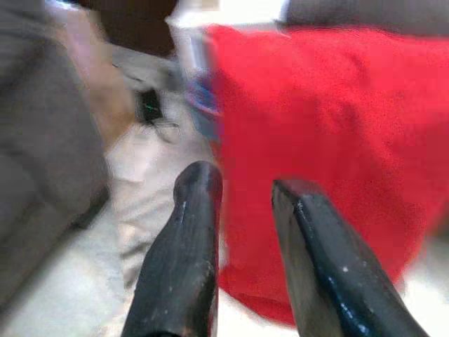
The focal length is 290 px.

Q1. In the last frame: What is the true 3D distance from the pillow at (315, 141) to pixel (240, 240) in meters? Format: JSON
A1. {"value_m": 0.247}

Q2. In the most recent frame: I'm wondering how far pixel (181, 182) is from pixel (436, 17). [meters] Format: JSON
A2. {"value_m": 0.386}

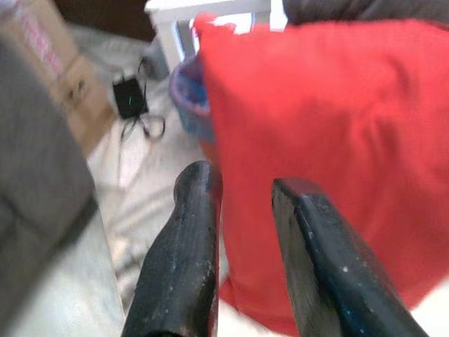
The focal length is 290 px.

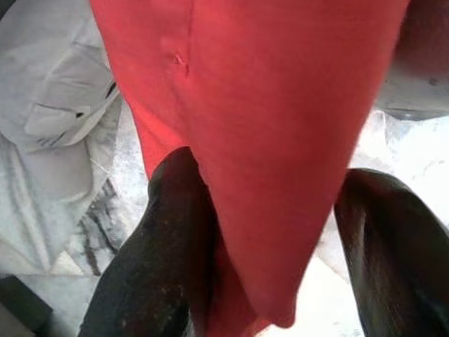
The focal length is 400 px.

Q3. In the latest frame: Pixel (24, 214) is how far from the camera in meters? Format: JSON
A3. {"value_m": 0.822}

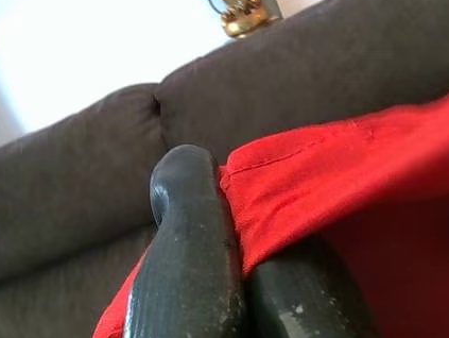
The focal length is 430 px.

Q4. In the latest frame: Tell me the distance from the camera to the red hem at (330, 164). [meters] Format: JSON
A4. {"value_m": 0.076}

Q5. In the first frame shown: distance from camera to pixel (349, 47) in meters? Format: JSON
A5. {"value_m": 0.309}

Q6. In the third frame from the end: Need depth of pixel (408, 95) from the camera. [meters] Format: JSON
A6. {"value_m": 0.235}

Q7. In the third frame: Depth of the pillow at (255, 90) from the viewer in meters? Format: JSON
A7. {"value_m": 0.055}

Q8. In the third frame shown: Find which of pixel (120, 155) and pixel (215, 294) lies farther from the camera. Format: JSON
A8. {"value": "pixel (120, 155)"}

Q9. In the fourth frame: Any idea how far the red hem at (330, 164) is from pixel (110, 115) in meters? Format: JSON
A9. {"value_m": 0.619}

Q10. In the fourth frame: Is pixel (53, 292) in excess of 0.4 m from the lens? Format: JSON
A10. {"value": true}

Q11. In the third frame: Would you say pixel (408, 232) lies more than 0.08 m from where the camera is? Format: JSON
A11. {"value": false}

